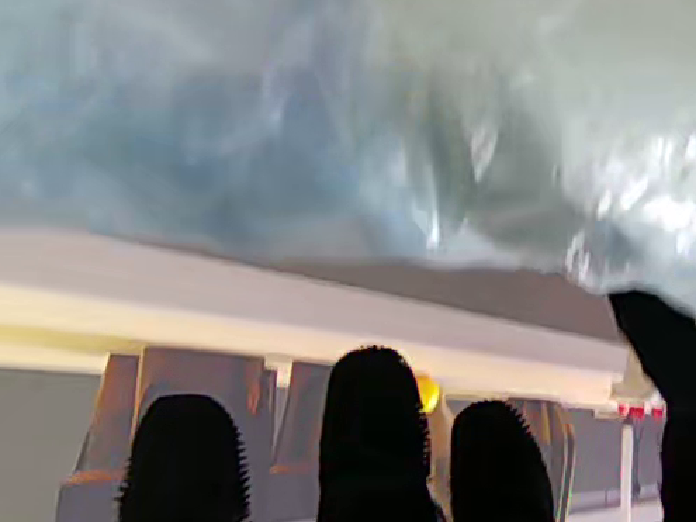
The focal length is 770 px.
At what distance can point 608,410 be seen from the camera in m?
0.830

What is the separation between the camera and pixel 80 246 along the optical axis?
43.9 cm

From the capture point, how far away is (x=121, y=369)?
17.34 inches

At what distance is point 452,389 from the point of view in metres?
0.614

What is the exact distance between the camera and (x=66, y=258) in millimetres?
433

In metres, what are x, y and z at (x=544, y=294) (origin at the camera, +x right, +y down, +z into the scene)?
(0.189, 0.032, 0.719)

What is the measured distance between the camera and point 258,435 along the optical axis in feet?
1.592

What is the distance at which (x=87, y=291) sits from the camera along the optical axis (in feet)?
1.434

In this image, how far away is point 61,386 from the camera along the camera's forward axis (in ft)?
1.383

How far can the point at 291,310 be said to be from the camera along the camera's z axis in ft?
1.701

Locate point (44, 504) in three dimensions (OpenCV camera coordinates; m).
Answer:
(-0.141, 0.118, 0.408)
